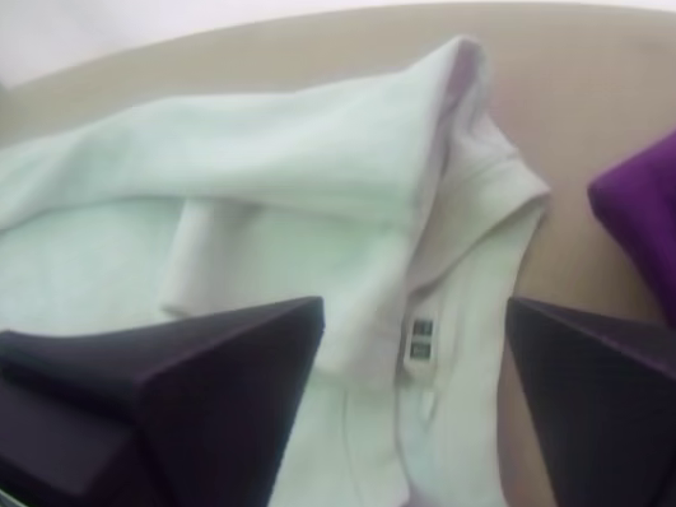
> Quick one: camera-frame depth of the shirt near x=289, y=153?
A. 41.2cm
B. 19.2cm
B. 19.2cm
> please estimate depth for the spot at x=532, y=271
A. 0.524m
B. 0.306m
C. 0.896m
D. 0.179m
D. 0.179m
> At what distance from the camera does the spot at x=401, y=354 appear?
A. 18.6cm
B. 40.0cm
A. 18.6cm
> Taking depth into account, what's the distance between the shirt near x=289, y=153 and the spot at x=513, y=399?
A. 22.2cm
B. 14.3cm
B. 14.3cm
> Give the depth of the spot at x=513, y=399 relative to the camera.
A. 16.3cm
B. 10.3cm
A. 16.3cm
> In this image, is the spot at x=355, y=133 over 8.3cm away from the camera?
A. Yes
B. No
A. Yes
